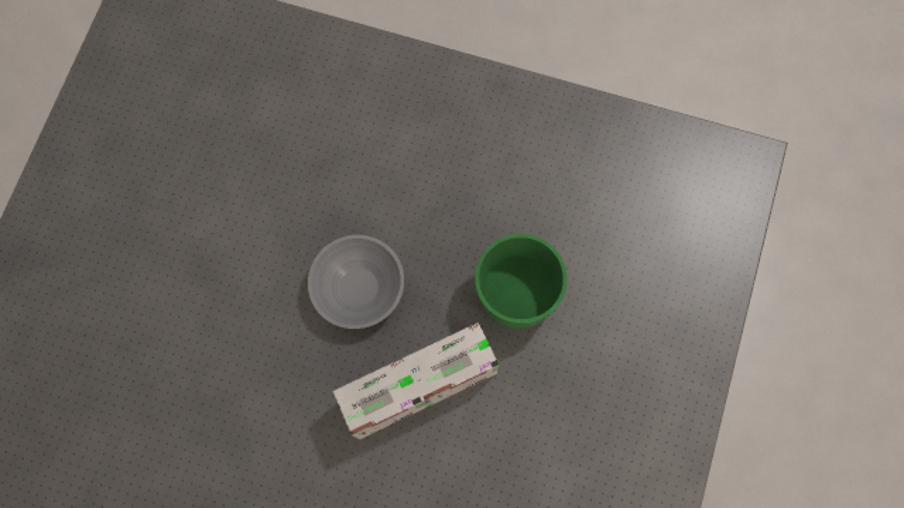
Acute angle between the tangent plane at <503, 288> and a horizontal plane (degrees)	0°
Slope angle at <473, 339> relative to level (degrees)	0°
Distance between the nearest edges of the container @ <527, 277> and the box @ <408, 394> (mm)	16 mm
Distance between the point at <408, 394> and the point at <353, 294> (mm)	144 mm
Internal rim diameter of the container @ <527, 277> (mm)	82 mm
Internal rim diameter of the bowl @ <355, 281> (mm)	91 mm
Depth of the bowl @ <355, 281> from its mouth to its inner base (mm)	26 mm
